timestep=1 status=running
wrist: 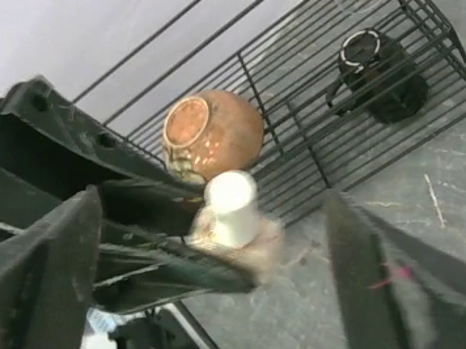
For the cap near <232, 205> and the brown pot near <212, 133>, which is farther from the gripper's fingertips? the brown pot
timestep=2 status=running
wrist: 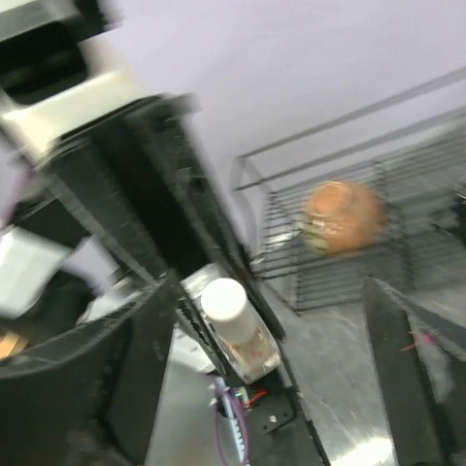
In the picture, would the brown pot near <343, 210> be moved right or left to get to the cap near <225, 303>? left
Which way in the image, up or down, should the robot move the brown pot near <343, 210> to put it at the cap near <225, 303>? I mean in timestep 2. down
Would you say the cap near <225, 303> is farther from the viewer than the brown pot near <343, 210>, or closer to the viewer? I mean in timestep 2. closer
